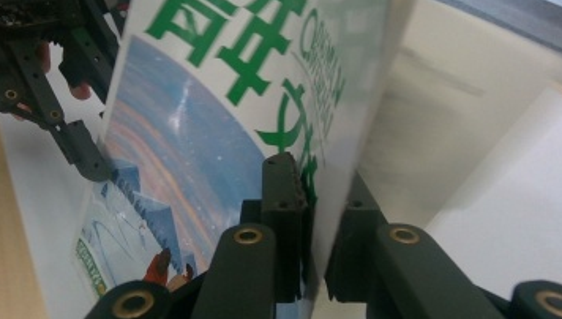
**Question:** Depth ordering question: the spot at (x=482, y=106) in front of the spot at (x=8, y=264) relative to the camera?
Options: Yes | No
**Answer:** No

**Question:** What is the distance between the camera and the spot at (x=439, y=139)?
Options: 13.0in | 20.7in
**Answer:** 13.0in

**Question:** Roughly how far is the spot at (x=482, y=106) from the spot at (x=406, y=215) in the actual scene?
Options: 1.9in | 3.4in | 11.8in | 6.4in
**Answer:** 6.4in

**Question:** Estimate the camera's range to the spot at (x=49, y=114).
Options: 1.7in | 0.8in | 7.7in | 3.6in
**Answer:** 7.7in

